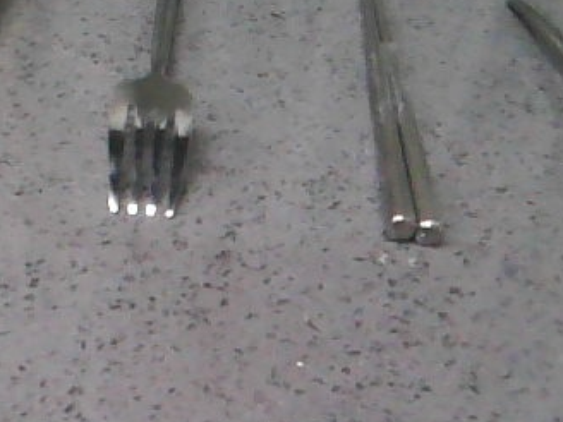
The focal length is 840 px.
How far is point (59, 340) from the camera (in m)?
0.18
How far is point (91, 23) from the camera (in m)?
0.30
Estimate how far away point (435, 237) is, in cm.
21.8
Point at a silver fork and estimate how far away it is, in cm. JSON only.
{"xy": [151, 105], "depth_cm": 23.2}
